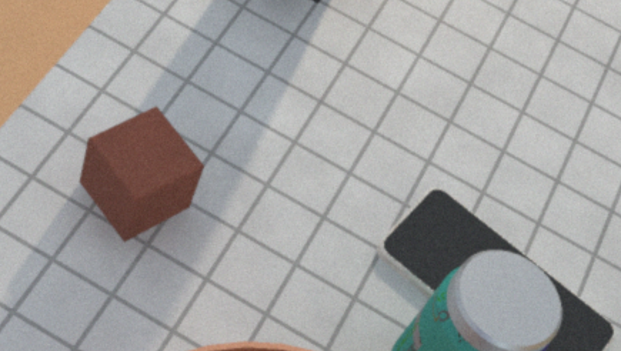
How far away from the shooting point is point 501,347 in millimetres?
591

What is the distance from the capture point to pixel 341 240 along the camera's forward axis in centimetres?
72.3

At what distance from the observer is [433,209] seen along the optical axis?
745 mm

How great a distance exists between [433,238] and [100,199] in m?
0.21

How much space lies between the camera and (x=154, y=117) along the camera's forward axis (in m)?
0.68

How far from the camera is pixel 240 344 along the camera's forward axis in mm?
535

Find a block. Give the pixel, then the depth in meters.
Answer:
[140,173], 0.651 meters

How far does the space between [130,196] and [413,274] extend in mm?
182

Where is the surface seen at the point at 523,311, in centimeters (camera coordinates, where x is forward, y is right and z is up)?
(60.4, 10.7, -6.9)

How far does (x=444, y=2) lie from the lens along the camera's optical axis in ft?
2.83

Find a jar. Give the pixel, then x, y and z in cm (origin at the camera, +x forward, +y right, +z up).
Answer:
(476,337), at (59.4, 8.2, -8.1)

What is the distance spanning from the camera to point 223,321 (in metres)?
0.67

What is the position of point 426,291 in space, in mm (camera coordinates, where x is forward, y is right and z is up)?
(712, 69, -70)

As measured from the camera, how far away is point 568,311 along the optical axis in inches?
28.73
